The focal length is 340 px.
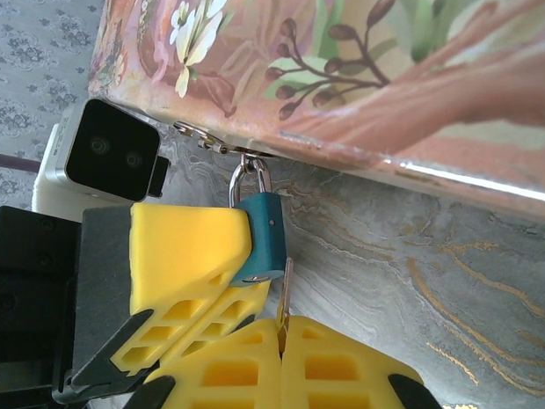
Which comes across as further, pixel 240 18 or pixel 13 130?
pixel 13 130

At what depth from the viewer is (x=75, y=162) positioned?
0.498 feet

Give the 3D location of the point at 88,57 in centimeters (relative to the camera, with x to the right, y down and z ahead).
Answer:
(-34.5, -27.5, 64.4)

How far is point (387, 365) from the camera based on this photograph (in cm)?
6.4

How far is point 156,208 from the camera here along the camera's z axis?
107mm

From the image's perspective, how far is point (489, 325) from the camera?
0.344 feet

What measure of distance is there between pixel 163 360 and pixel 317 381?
0.269ft

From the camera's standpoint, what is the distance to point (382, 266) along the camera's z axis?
0.443ft

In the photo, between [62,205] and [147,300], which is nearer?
[147,300]

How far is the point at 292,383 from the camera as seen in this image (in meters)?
0.061

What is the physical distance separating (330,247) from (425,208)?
0.153 feet

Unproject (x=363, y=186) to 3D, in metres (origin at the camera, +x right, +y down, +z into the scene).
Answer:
(0.039, -0.008, 0.147)

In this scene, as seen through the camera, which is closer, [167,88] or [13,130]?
[167,88]

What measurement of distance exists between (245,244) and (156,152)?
0.350 ft

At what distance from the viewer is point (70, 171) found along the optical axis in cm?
15.1

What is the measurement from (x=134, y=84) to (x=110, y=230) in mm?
54

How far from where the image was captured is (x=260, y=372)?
65 mm

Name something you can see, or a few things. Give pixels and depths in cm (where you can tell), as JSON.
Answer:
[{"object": "padlock", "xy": [259, 237], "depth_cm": 10.0}, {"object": "key", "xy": [283, 290]}]
